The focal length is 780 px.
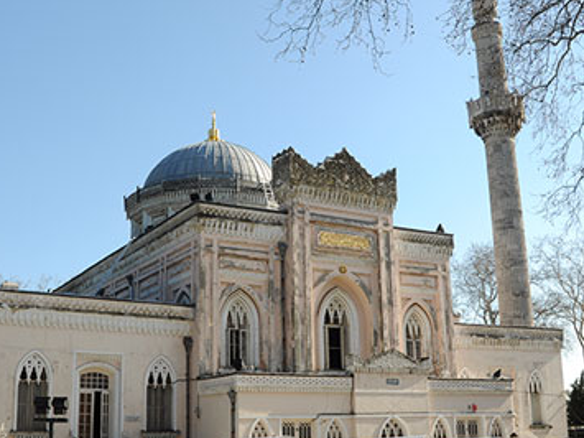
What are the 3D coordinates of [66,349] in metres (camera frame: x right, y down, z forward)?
(-7.22, 4.19, 24.53)

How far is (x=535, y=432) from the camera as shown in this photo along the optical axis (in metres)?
34.0

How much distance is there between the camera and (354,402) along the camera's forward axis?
25.5m

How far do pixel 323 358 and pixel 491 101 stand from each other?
56.8ft

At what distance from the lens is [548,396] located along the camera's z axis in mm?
35291

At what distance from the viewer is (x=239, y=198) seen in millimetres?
38185

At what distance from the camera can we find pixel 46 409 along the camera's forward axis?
15.6 metres

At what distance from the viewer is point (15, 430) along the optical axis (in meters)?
23.1

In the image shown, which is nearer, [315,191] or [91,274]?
[315,191]

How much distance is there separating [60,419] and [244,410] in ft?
27.9

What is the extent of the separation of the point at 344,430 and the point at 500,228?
16441mm

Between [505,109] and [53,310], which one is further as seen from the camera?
[505,109]

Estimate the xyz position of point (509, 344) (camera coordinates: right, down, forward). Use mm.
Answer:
(9576, 5572, 34795)

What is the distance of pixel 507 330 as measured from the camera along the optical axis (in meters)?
34.8

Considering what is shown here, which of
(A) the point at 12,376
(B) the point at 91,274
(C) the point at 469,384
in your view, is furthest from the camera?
(B) the point at 91,274

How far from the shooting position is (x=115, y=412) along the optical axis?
82.1ft

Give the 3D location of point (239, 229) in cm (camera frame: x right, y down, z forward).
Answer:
(-189, 39, 2785)

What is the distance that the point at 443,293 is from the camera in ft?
106

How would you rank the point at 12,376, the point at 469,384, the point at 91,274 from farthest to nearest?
the point at 91,274, the point at 469,384, the point at 12,376

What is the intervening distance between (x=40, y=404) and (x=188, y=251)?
12774 millimetres

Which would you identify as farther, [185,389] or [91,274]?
[91,274]

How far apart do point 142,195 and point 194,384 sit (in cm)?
1589

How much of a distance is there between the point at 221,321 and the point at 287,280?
2.87 m
